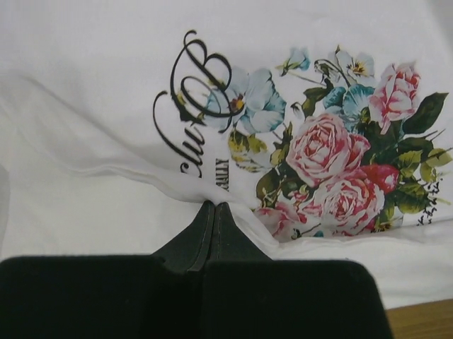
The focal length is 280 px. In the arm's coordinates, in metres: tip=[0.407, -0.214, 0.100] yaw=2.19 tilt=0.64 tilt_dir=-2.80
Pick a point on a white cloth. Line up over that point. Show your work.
White cloth: at (93, 61)
Spot straight below the gripper: (201, 172)
Gap right in the picture ≈ -0.071 m
Gap up in the picture ≈ 0.081 m
Picture right, in the arm's axes = (cos(yaw), sin(yaw)) = (cos(2.19), sin(2.19)) = (-0.580, 0.814)
Picture up, in the arm's axes = (-sin(yaw), cos(yaw)) = (-0.814, -0.580)
Move = gap right × picture right + gap up × picture up = -0.071 × (-0.580, 0.814) + 0.081 × (-0.814, -0.580) = (-0.025, -0.105) m
Goal = tip + move = (0.407, -0.214) + (-0.025, -0.105) = (0.382, -0.319) m
Length of the move = √((-0.025)² + (-0.105)²) = 0.108 m
Lined up already (within 0.02 m)? 0.108 ≥ 0.02, so no
